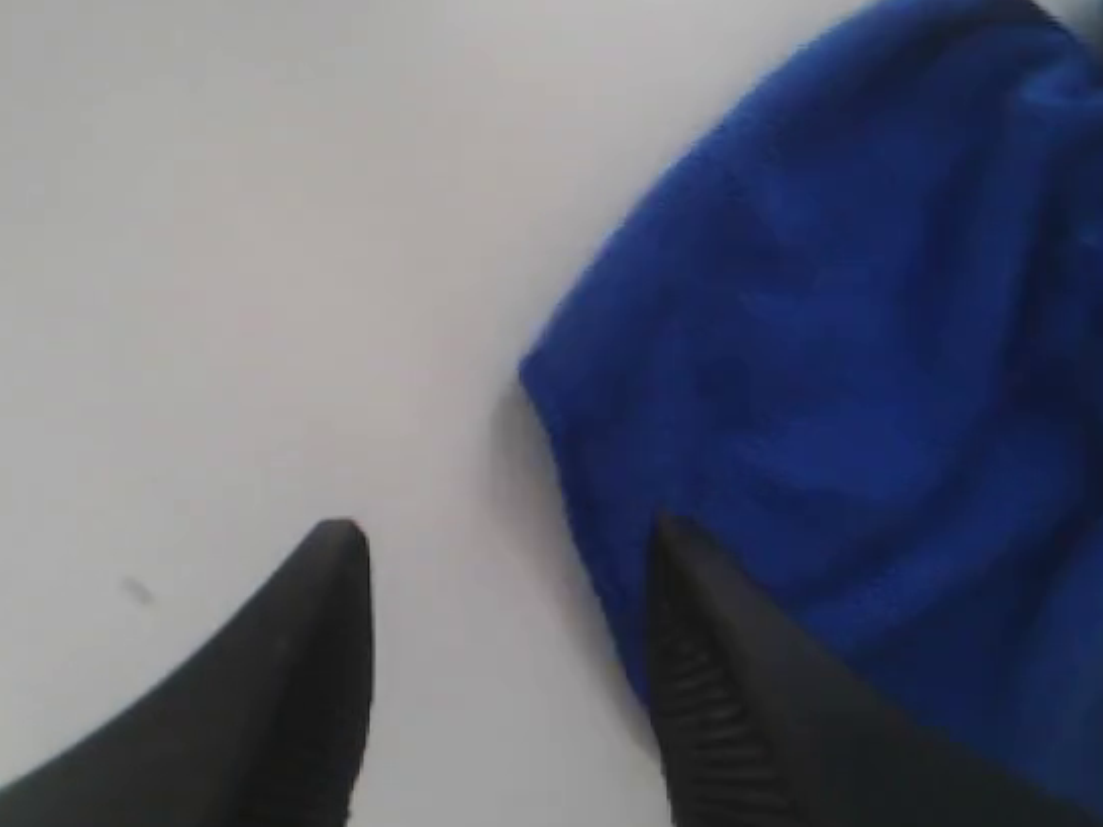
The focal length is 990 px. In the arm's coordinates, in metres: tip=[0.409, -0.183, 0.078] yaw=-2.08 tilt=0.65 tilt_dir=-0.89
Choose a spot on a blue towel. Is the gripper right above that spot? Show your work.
Blue towel: at (853, 344)
Where the gripper would land: (415, 583)
Offset right in the image ≈ 0.089 m
Offset up in the image ≈ 0.047 m
Image right, in the arm's axes = (cos(yaw), sin(yaw)) = (cos(-2.08), sin(-2.08)) = (-0.487, -0.873)
Image up, in the arm's axes = (-sin(yaw), cos(yaw)) = (0.873, -0.487)
Move = offset right * image right + offset up * image up = 0.089 * (-0.487, -0.873) + 0.047 * (0.873, -0.487) = (-0.002, -0.101) m
Target = tip + move = (0.409, -0.183) + (-0.002, -0.101) = (0.407, -0.284) m
Distance to move = sqrt((-0.002)^2 + (-0.101)^2) = 0.101 m
Lined up (within 0.02 m)? 0.101 >= 0.02, so no
